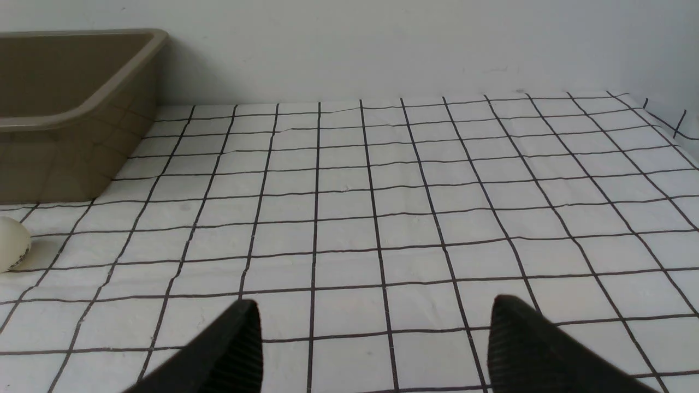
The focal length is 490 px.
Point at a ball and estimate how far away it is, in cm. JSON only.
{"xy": [15, 238], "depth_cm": 34.8}
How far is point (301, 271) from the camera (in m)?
0.345
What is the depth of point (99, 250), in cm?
37.3
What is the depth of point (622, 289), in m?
0.323
